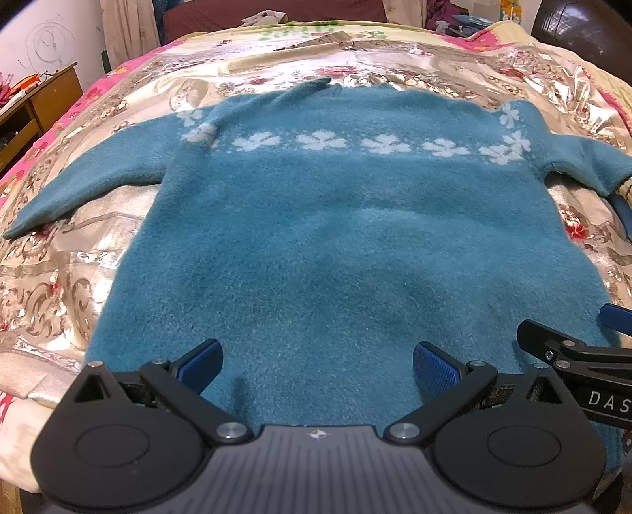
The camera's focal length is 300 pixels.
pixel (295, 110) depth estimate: 339 mm.
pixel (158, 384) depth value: 75 mm.
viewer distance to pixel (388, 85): 387 mm.
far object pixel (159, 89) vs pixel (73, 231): Pixel (159, 89).
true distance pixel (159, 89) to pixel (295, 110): 339 mm.
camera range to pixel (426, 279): 172 mm.
